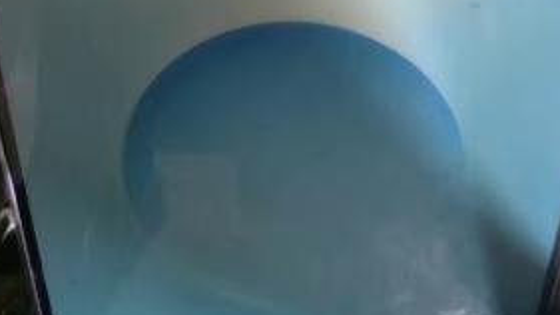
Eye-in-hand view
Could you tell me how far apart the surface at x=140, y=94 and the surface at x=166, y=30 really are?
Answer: The distance separating the surface at x=140, y=94 and the surface at x=166, y=30 is roughly 0.8 cm.
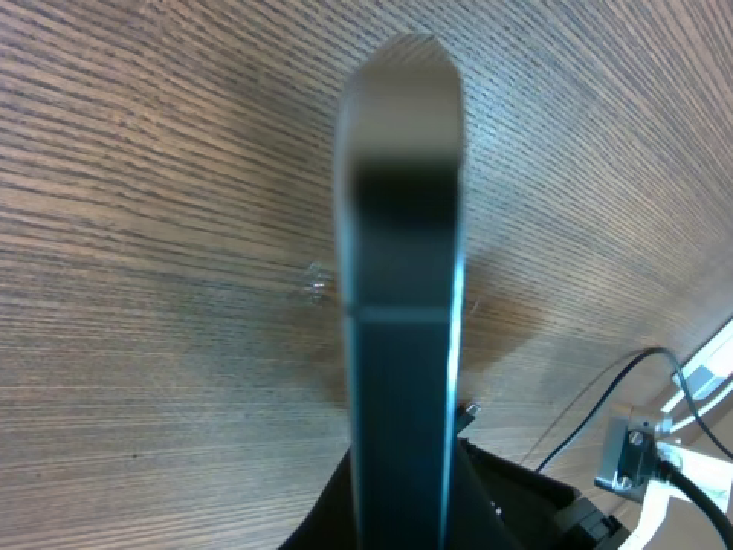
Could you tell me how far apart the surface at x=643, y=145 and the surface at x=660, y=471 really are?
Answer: The distance separating the surface at x=643, y=145 and the surface at x=660, y=471 is roughly 13.8 cm.
